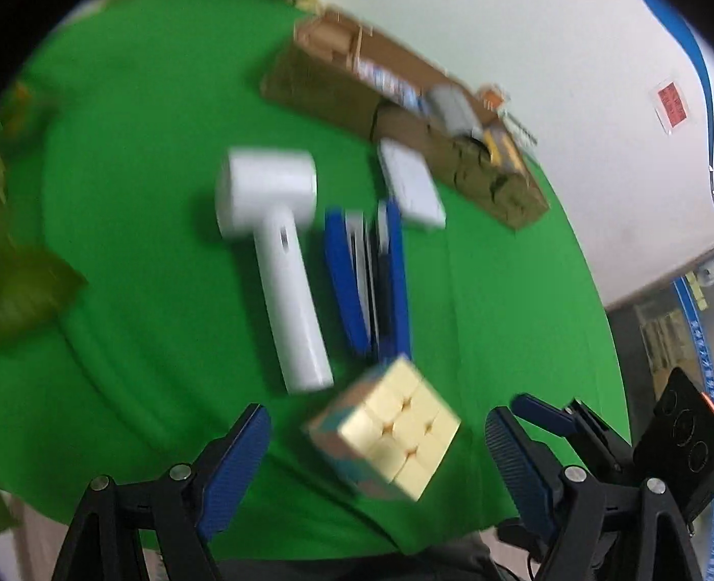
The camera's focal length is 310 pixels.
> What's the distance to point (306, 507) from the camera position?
approximately 13.9 cm
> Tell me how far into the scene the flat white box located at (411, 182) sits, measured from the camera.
approximately 29.5 cm
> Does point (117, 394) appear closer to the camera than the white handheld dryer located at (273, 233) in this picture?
yes
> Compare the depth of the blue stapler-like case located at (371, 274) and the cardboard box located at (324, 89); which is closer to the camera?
the blue stapler-like case
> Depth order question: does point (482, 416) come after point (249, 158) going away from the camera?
yes
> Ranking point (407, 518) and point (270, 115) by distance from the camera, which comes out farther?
point (270, 115)
